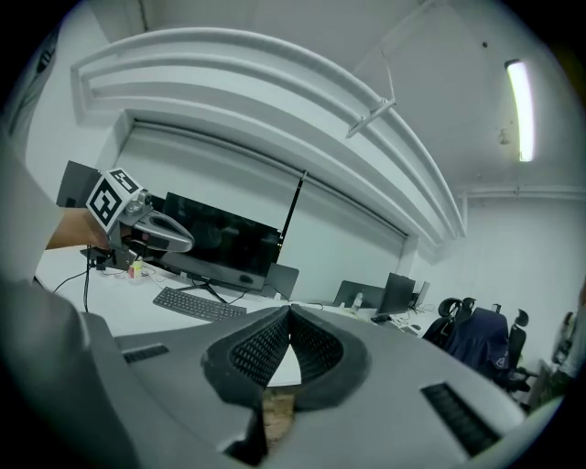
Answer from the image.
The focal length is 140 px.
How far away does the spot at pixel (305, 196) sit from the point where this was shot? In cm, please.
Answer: 119.7
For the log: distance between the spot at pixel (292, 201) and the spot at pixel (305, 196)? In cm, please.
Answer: 12.8
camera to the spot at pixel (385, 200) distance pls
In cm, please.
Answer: 125.4
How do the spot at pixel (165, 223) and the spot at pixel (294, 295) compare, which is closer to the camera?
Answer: spot at pixel (165, 223)
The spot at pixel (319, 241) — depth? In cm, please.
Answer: 126.7
